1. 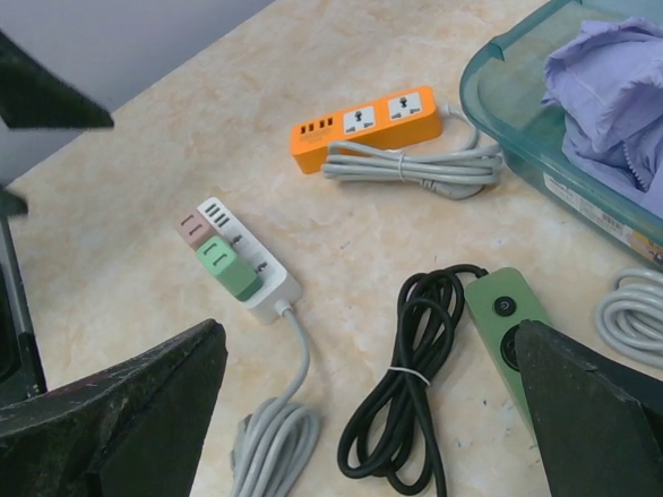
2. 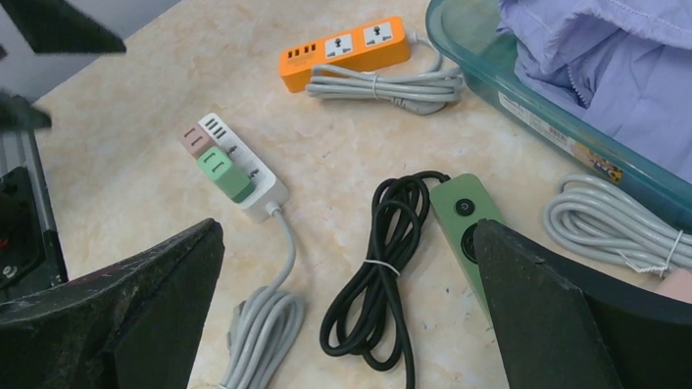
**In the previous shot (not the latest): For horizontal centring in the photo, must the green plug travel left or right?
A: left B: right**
B

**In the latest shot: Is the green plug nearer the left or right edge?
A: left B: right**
A

